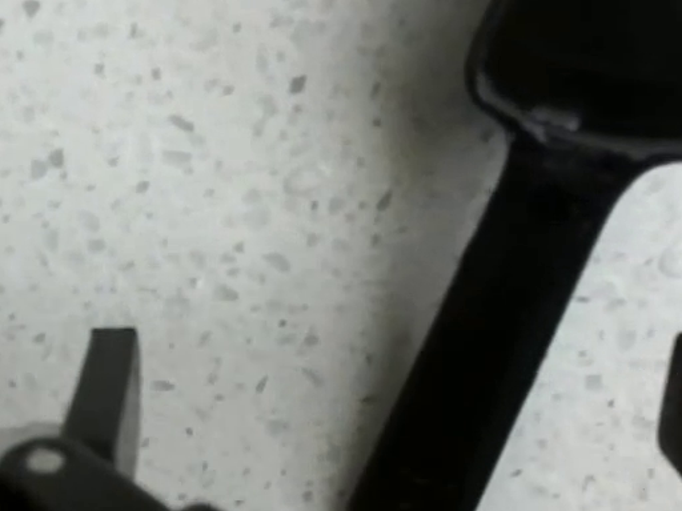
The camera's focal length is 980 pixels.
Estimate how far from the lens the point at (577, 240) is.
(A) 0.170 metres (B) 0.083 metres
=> A
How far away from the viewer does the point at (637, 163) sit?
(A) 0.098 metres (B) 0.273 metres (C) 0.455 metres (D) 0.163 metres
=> D
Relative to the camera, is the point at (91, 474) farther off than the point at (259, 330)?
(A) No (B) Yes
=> A
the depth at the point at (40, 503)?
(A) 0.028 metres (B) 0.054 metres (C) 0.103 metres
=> C
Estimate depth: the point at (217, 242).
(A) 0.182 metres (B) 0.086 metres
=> A
